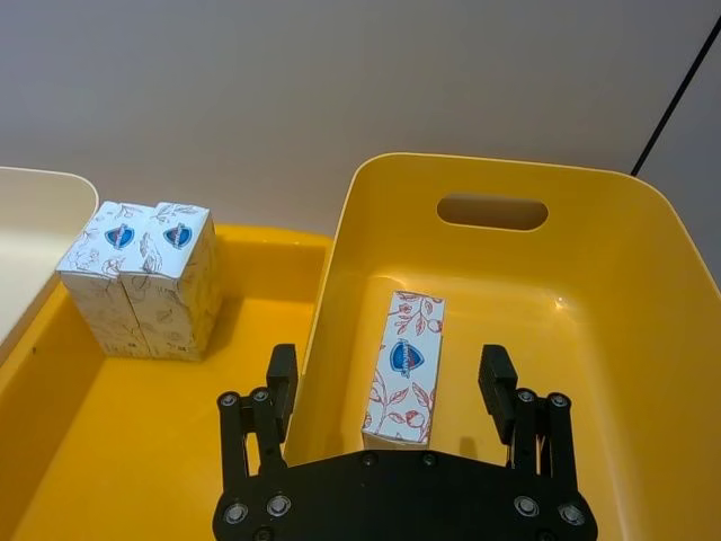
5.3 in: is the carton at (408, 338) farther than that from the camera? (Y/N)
Y
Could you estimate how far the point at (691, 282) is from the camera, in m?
0.246 m
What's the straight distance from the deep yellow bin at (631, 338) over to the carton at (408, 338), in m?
0.154 m
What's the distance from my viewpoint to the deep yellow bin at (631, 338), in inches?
11.5 in
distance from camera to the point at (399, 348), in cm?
26.4 cm
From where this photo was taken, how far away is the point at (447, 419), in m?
0.306 m
